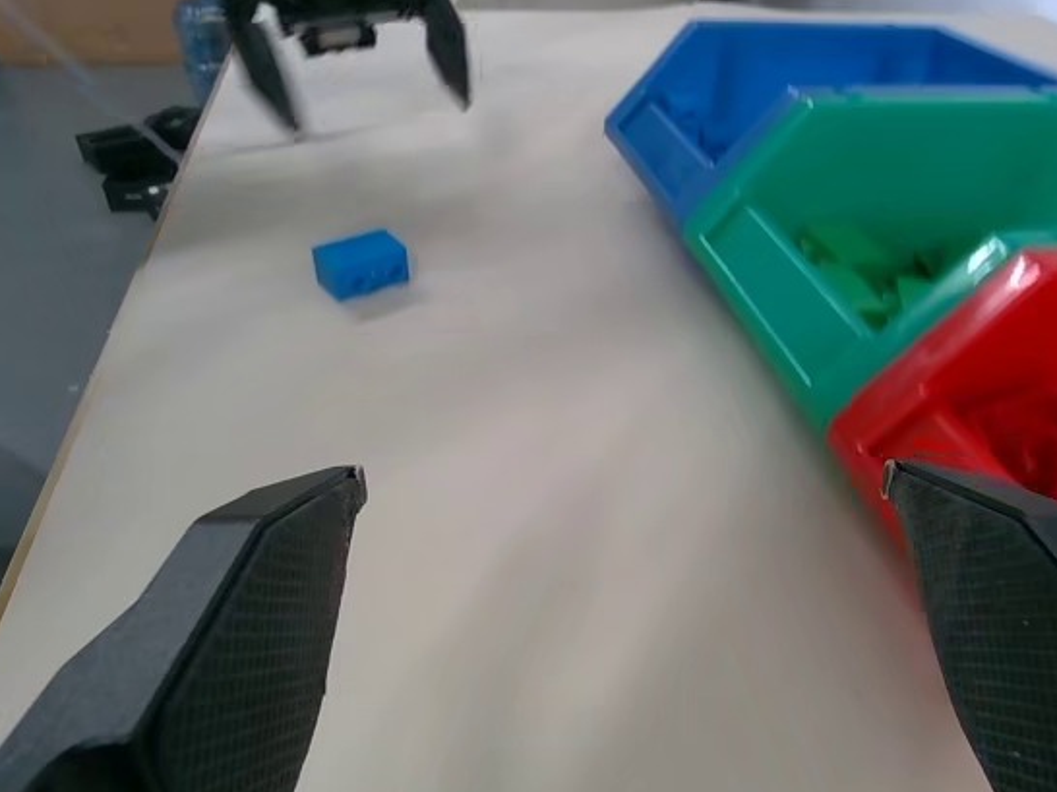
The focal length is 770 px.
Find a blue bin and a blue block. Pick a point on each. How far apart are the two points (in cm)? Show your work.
Blue bin: pixel (717, 86), depth ≈ 36.8 cm
Blue block: pixel (357, 266), depth ≈ 28.4 cm
Offset in the image plane ≈ 18.1 cm
Depth offset = 36.8 - 28.4 = 8.4 cm
Straight-line distance = √(offset in the image plane² + depth offset²) = √(18.1² + 8.4²) = 20.0 cm
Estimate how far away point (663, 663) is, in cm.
17.2
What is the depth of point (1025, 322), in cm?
17.8
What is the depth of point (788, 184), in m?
0.273
